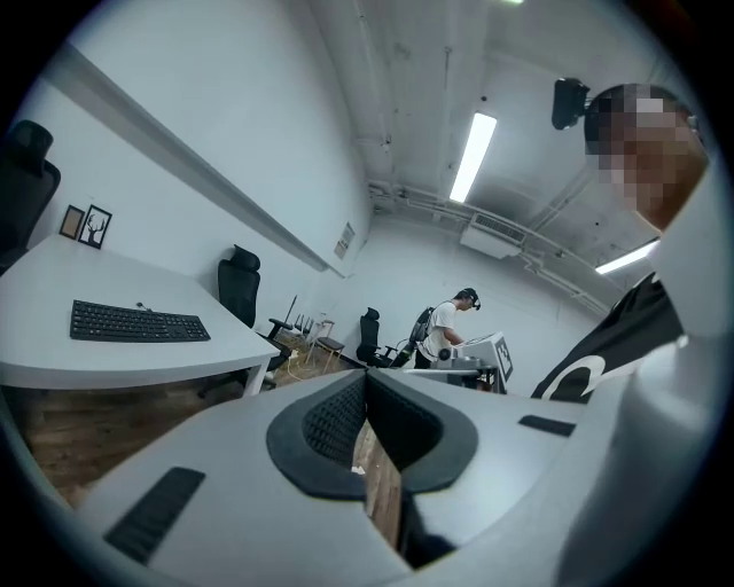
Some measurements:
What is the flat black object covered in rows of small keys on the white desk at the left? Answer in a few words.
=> A computer keyboard
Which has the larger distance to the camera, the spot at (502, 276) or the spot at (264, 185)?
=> the spot at (502, 276)
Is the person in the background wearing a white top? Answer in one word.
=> Yes
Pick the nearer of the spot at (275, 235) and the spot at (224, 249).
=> the spot at (224, 249)
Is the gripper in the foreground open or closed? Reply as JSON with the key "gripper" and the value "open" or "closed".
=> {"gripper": "closed"}
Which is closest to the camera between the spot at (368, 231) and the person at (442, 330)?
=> the person at (442, 330)
